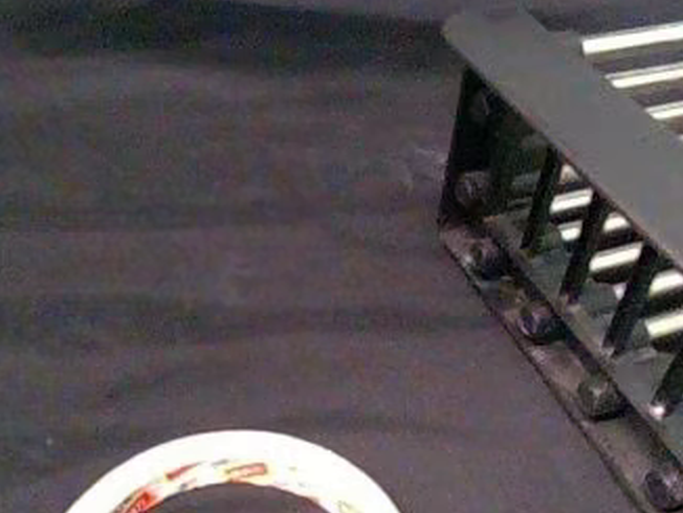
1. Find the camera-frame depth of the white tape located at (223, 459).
The camera is 0.215 meters from the white tape located at (223, 459).
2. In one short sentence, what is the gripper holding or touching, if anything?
Nothing can be seen held in a gripper in this view.
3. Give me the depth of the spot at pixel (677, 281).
That's 0.272 meters.
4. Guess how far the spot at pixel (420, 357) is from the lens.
0.259 meters or so.
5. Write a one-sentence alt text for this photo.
A white ring that looks like a roll of tape lies on dark fabric near a black ribbed structure with bolts.
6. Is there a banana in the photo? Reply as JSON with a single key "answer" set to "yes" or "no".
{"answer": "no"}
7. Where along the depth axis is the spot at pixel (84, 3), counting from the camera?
0.443 meters.
